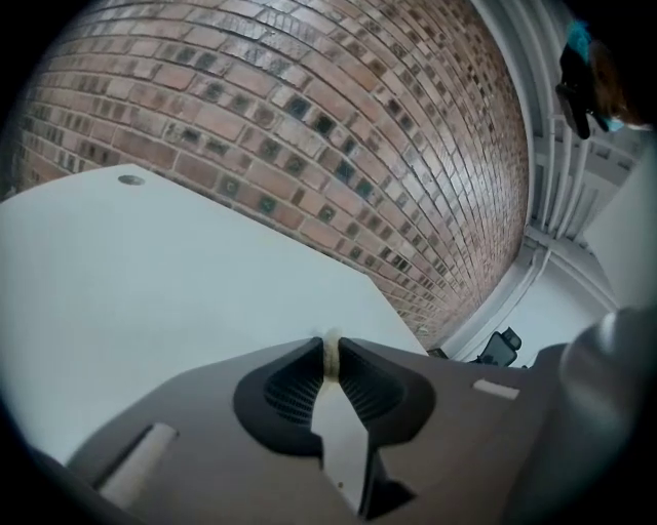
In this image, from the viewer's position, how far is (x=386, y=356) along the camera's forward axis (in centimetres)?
6.9

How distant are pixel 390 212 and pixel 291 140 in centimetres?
36.4

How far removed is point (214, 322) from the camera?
121 mm

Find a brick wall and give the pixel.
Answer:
(339,114)

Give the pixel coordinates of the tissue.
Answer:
(331, 353)

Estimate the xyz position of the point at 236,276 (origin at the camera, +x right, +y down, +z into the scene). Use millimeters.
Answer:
(-120, 19, 187)

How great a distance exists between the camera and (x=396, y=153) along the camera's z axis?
378 millimetres

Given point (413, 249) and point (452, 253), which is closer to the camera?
point (413, 249)

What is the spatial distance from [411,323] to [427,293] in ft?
1.015

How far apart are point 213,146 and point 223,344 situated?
394mm

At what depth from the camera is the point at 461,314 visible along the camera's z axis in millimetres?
1602

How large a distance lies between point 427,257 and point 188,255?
83.8 cm

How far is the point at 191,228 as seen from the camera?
0.193 metres

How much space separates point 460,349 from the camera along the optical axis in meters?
1.983

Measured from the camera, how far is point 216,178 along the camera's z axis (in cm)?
29.0

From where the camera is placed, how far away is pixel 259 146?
285 millimetres

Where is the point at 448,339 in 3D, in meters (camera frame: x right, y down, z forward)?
(2.168, 1.415, 2.201)

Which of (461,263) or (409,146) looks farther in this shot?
(461,263)

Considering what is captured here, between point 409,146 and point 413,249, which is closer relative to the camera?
point 409,146
